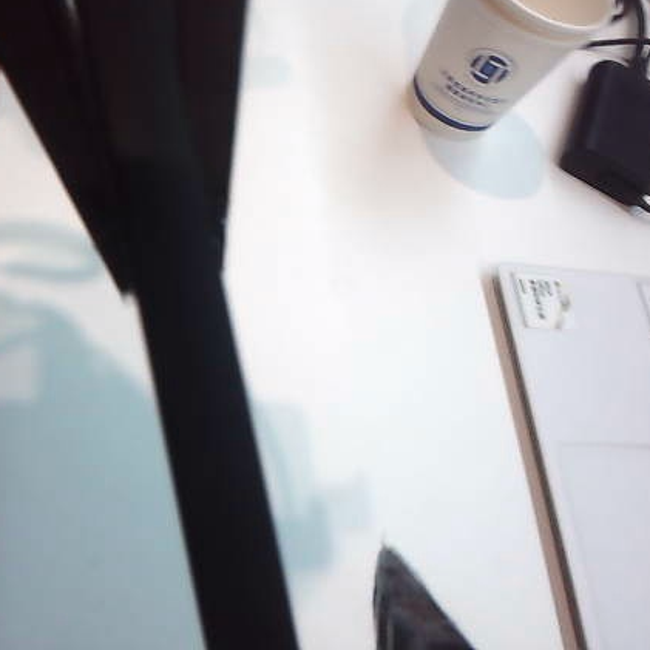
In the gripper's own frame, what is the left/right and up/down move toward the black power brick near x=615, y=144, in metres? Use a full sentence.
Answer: To line the gripper up with the black power brick near x=615, y=144 in its own frame, it should move 0.217 metres right and 0.064 metres down.
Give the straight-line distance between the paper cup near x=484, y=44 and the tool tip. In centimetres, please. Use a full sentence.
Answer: The paper cup near x=484, y=44 lies roughly 31.5 centimetres from the fingertips.
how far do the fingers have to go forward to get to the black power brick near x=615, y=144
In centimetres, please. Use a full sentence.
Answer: Along the gripper's pointing direction, the black power brick near x=615, y=144 lies ahead of the fingertips by 32.5 centimetres.
